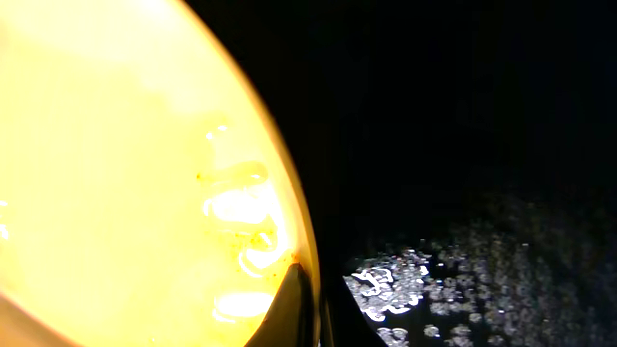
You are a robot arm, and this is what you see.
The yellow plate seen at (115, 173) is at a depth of 11 centimetres.
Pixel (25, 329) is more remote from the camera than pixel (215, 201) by 4 centimetres.
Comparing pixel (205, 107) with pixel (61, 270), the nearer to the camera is pixel (205, 107).
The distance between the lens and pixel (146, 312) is 12 centimetres.
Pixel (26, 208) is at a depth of 12 centimetres.
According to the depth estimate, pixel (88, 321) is 13 centimetres from the camera.
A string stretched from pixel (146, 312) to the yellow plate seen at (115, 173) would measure 6 centimetres.
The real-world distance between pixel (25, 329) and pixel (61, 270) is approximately 4 centimetres.
